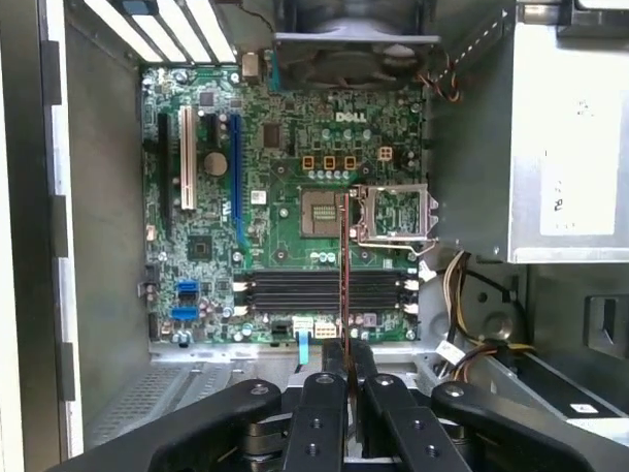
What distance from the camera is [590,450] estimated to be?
0.266ft

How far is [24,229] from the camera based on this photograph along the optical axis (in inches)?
7.92

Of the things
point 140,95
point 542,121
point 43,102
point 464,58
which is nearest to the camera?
point 43,102

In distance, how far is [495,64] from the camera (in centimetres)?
23.9

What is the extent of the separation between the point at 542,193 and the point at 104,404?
32.0 cm

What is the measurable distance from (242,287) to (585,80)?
0.911 ft

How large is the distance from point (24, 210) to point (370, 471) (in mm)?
205

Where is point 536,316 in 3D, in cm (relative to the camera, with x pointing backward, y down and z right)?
(-36.4, 7.3, 20.1)

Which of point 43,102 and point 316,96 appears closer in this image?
point 43,102

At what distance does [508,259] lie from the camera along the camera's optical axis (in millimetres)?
226

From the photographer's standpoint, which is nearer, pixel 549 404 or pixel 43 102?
pixel 43 102

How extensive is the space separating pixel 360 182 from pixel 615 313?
20.9 centimetres

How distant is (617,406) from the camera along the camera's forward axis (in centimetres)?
24.6

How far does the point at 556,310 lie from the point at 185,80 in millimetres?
369

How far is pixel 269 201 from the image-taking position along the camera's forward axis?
14.30 inches

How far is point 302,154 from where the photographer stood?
361 millimetres

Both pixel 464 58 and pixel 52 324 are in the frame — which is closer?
pixel 52 324

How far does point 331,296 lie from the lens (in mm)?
364

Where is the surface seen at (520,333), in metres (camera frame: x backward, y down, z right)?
(-0.384, 0.093, 0.196)

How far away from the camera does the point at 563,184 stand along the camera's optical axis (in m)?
0.224

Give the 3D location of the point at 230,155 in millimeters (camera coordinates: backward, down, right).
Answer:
(-356, -70, -73)

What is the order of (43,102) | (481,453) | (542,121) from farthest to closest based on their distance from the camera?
(542,121), (43,102), (481,453)

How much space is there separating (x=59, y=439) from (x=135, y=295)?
0.143 meters
